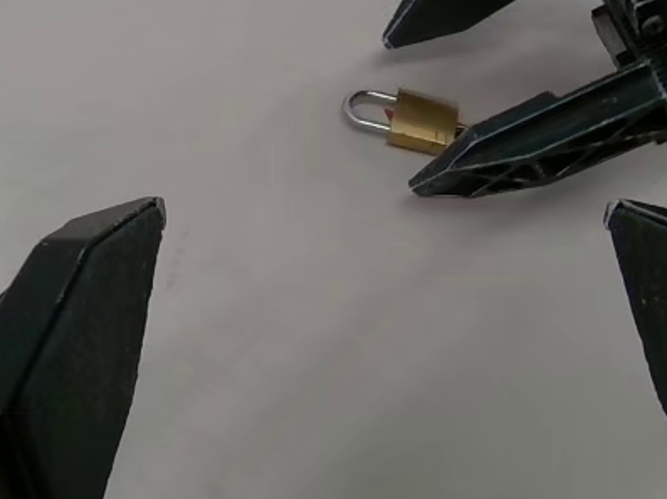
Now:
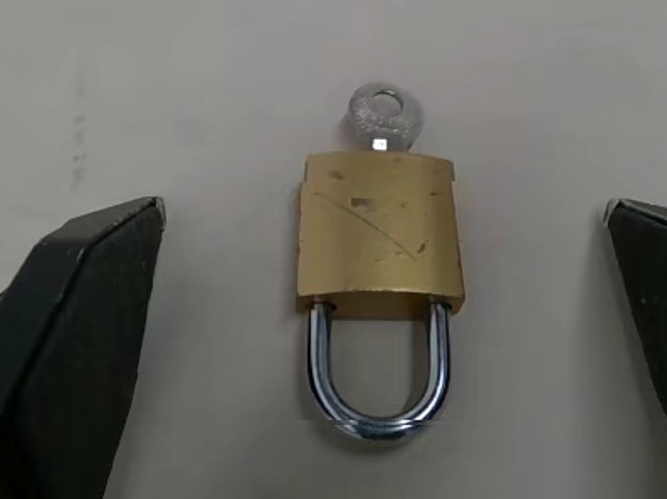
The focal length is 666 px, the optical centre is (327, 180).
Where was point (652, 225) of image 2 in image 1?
on the gripper
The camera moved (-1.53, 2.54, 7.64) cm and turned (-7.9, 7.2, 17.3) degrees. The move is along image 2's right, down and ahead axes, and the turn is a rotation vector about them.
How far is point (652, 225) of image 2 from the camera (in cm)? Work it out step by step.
Same point in image 1: it moves with the camera, so can't triangulate
Estimated depth: about 8.6 cm
